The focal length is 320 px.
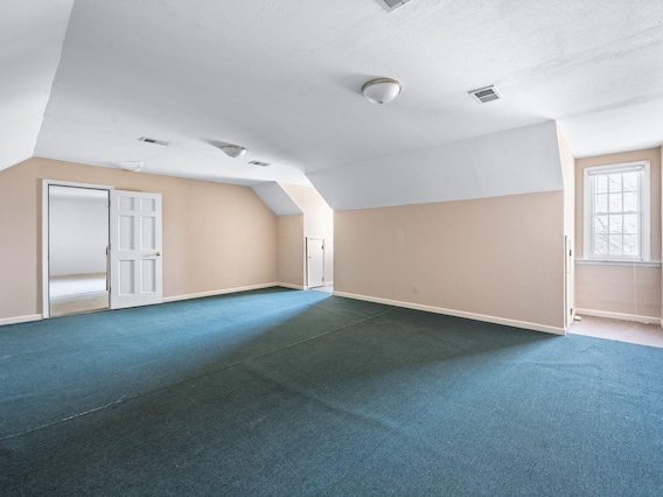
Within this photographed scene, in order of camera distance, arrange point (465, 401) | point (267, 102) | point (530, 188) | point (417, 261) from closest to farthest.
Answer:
1. point (465, 401)
2. point (267, 102)
3. point (530, 188)
4. point (417, 261)

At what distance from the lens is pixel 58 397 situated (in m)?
2.62

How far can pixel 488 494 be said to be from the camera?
1.58m

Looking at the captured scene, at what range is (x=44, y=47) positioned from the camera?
206cm

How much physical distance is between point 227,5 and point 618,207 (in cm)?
582

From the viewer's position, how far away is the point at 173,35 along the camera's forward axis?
2031mm

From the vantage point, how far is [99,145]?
4.42 meters

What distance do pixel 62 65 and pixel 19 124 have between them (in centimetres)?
147

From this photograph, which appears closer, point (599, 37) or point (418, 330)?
point (599, 37)

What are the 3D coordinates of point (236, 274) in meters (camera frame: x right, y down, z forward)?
(-2.26, 0.62, 7.63)

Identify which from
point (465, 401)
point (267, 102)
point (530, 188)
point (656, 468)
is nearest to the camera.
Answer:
point (656, 468)

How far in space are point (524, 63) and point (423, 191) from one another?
2.98 metres

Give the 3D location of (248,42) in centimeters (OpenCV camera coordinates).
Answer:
(-55, -135, 210)

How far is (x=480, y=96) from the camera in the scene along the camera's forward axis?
2.87 m

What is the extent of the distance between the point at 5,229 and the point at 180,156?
8.87ft

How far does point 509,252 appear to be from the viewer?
177 inches

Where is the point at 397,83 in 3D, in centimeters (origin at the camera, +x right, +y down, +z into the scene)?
(54, -135, 260)

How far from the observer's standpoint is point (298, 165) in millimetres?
5502

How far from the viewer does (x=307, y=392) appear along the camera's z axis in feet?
8.65

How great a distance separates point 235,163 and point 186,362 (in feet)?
11.3

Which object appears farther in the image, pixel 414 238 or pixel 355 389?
pixel 414 238

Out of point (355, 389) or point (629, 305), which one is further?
point (629, 305)

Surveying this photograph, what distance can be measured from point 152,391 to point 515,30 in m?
3.73
